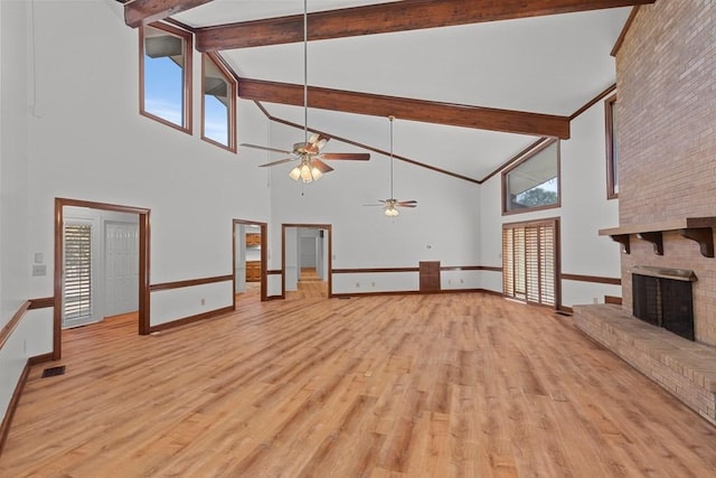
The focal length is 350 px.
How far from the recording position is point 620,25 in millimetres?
4398

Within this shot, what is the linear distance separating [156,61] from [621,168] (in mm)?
7072

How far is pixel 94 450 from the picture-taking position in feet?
7.39

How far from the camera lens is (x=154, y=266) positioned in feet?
17.6

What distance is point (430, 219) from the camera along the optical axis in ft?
32.6

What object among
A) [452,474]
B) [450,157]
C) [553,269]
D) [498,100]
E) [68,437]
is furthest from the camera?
[450,157]

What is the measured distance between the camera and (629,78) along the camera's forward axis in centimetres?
454

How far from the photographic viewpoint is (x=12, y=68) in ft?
9.62

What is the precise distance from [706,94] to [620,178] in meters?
1.86

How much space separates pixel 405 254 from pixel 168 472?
26.8ft

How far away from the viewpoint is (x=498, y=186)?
30.5ft

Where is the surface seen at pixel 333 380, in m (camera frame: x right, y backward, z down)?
(-0.24, -3.46, 1.38)

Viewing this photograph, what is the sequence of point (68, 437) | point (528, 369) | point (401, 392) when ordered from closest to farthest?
1. point (68, 437)
2. point (401, 392)
3. point (528, 369)

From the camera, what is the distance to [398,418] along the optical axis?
8.78ft

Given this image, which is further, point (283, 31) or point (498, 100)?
point (498, 100)

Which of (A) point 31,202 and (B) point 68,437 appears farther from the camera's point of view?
(A) point 31,202

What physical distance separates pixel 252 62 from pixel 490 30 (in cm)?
420

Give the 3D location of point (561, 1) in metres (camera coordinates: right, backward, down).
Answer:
(2.14, -3.71, -2.50)

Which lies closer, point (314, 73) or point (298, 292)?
point (314, 73)

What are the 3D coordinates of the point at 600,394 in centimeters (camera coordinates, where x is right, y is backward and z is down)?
(213, -309, 137)

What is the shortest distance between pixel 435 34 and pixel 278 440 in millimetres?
4755

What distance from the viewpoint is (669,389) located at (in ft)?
10.0

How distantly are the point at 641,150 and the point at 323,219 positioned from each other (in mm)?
6604
